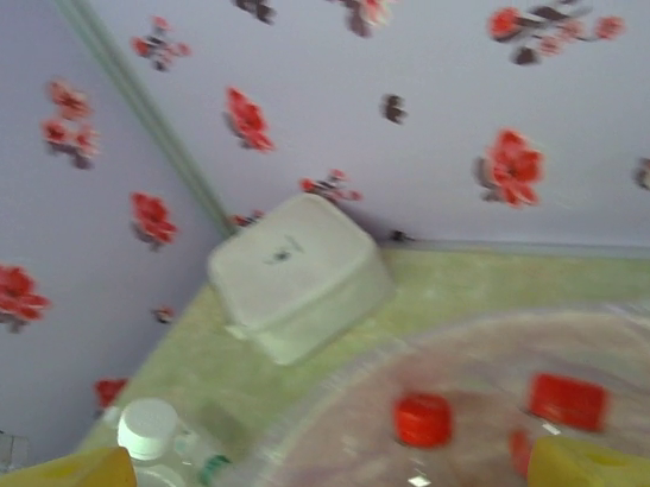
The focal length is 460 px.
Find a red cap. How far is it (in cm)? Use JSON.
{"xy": [422, 413], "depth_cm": 23.7}
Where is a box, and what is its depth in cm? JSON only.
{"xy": [301, 273], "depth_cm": 66.3}
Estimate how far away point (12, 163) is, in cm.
69.6
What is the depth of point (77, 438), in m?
0.811
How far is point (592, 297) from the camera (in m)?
0.551
